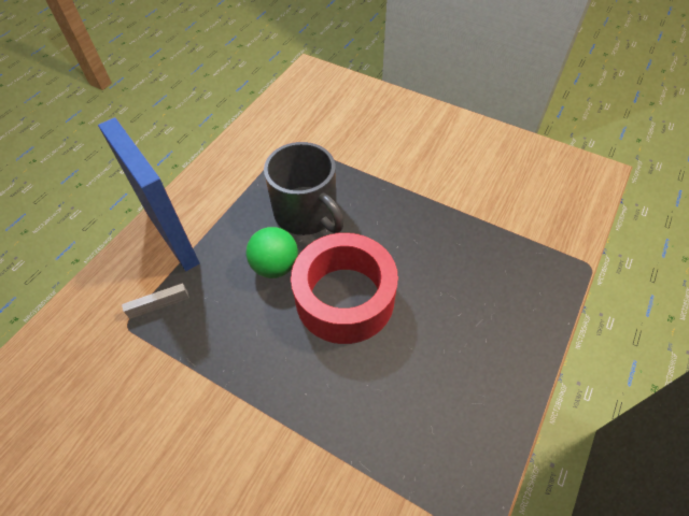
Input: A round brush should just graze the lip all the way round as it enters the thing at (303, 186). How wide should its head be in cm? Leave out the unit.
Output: 7
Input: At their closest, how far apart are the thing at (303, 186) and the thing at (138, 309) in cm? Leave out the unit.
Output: 13
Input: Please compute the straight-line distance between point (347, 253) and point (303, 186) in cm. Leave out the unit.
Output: 14
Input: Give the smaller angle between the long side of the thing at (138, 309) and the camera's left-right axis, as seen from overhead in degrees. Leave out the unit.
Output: 23
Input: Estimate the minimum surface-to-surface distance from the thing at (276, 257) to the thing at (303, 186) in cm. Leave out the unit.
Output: 2
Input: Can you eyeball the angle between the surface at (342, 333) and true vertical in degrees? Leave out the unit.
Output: 0
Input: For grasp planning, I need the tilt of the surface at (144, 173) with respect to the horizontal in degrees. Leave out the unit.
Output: 0
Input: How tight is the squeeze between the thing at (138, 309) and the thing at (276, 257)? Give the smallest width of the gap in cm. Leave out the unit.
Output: 7
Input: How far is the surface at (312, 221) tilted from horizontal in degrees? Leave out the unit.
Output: 89
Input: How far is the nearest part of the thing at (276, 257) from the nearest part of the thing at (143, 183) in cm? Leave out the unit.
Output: 6
